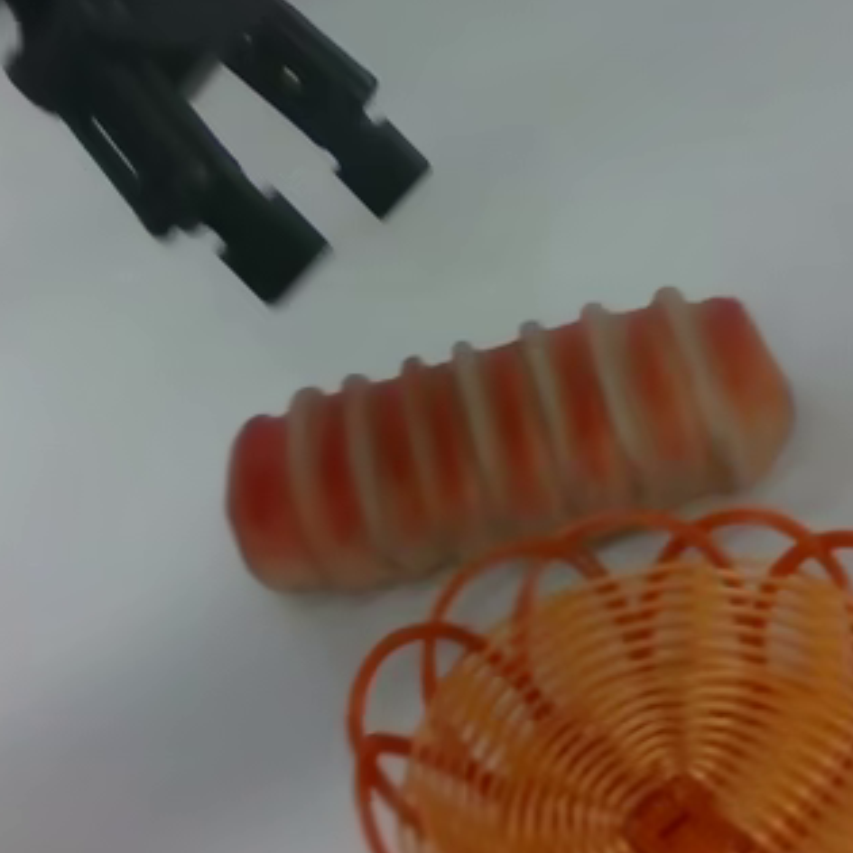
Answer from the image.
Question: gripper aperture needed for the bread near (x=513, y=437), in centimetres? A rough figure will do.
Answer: 6

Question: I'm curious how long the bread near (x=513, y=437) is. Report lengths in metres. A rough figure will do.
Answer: 0.16

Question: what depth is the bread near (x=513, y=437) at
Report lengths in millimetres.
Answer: 463

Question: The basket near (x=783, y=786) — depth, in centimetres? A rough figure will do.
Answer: 38

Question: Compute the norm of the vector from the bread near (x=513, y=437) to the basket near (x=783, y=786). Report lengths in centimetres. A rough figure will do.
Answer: 12

